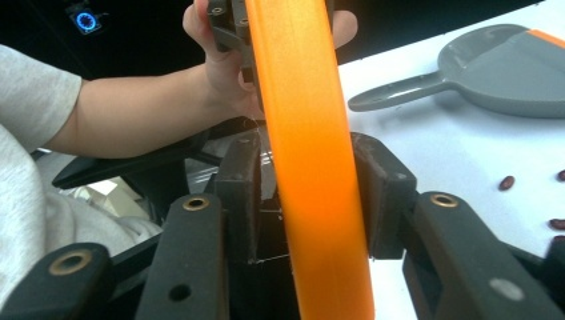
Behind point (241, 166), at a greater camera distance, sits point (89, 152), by 322 millimeters.
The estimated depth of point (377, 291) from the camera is 205 millimeters.
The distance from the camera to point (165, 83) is 345 millimeters.
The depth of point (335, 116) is 82 millimeters.
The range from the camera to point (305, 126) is 82 millimeters.
